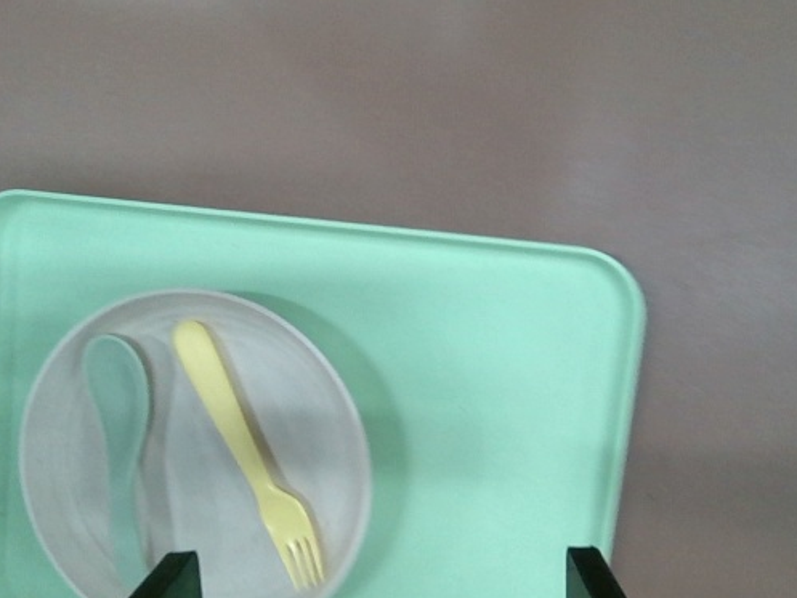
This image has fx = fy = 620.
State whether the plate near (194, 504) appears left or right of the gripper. Left.
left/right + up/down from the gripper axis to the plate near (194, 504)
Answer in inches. 4.7 in left / 2.3 in down.
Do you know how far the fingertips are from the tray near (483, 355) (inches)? Around 7.1 in.
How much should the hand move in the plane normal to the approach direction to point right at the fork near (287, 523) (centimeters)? 6.4 cm left / 6.5 cm down.
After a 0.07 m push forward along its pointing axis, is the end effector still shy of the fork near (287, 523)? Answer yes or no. Yes.
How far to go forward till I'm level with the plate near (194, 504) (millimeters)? Around 187 mm.
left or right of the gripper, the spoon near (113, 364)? Left.
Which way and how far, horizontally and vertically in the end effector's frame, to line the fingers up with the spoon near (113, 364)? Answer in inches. 6.3 in left / 0.9 in up.
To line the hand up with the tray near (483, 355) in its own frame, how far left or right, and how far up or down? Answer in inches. 1.7 in right / 1.1 in up.
